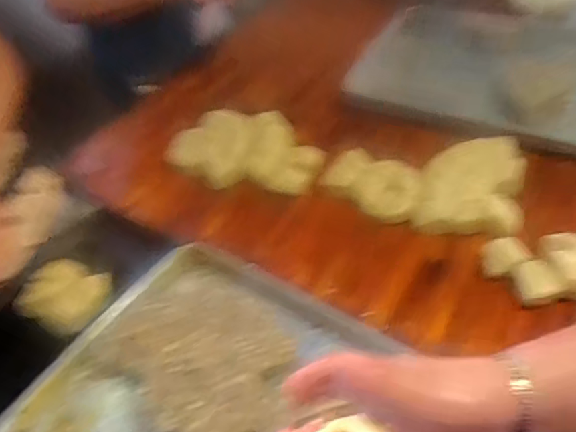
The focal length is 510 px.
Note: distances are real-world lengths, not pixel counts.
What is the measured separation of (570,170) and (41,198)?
94.0 cm

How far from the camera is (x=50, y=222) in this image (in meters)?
0.928

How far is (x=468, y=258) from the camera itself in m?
0.794

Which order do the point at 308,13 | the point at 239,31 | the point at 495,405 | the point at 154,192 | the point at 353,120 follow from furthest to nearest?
the point at 239,31 > the point at 308,13 > the point at 353,120 > the point at 154,192 > the point at 495,405

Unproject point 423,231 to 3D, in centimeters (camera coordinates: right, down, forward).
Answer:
(22.1, 2.5, 82.1)

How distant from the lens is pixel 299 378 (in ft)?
1.214

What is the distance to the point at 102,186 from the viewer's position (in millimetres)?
1037

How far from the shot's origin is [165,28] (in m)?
1.086

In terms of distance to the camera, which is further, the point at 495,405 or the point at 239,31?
the point at 239,31

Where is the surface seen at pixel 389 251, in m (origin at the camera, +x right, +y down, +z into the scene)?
(0.168, 0.059, 0.836)

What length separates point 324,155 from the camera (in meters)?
0.912

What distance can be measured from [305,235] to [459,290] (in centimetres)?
26.1

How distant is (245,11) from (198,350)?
42.47 inches

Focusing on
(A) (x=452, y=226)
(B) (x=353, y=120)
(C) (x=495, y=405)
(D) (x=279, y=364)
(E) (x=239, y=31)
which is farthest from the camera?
(E) (x=239, y=31)

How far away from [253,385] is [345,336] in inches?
5.80

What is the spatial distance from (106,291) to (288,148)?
0.388 metres

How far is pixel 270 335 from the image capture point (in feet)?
2.418

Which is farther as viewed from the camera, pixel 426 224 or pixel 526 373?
pixel 426 224

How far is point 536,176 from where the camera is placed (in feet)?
2.923

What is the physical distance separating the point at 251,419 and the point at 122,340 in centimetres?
22.5

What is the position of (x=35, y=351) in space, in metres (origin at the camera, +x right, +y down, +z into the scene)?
(-0.408, 0.219, 0.847)

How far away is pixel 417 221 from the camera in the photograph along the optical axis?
32.64 inches
